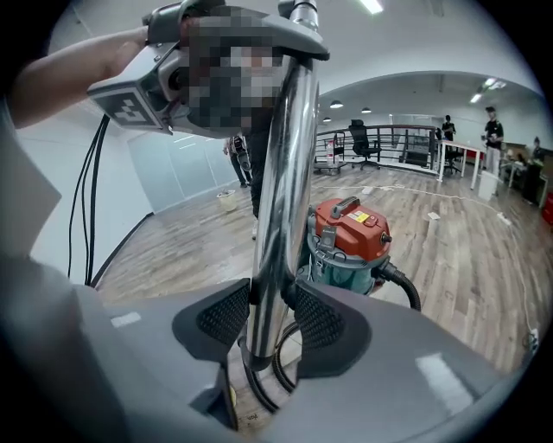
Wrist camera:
From where the camera stands, is the surface at (167, 139) or the shiny chrome wand near (282, 199) closer?
A. the surface at (167, 139)
B. the shiny chrome wand near (282, 199)
B
What distance is there between the shiny chrome wand near (282, 199) and the surface at (167, 139)?
A. 18.92 m
B. 9.44 m
C. 4.71 m
D. 37.91 m
C
Give the depth of the surface at (159, 200) relative to the camera.
A. 7.42 m
B. 2.10 m
C. 4.87 m
D. 3.20 m
D
Estimate the distance between the camera and the surface at (322, 218).
A. 0.44 m
B. 0.91 m
A
Please tell me the depth of the surface at (364, 169) as seen from the camera.
A. 2.46 m
B. 3.46 m
C. 1.74 m
A
How much distance lies between the surface at (333, 164) and the surface at (159, 200), point to point?
A. 2.22 m
B. 4.75 m
B
Quick one: depth of the surface at (247, 268)?
A. 5.10 m
B. 2.83 m
C. 0.87 m
D. 1.57 m
C
